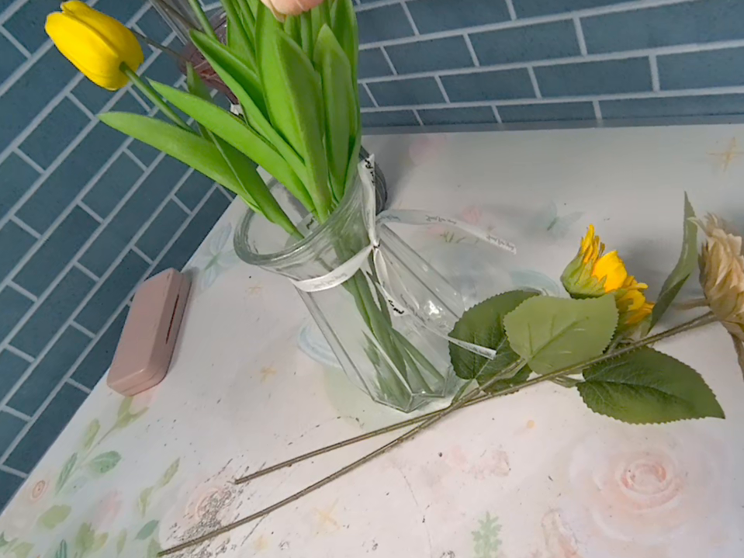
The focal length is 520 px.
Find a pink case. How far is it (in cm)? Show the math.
Pixel: (152, 325)
Opposite edges: (130, 394), (172, 269)
Apparent span = sqrt((172 - 130)**2 + (394 - 269)**2) = 132 px
True span ~ 15.9 cm
Distance = focal length * true span / apparent span = 520 * 15.9 / 132 = 62.6 cm
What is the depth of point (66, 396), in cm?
71.5
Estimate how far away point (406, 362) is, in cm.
39.2
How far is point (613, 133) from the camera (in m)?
0.51
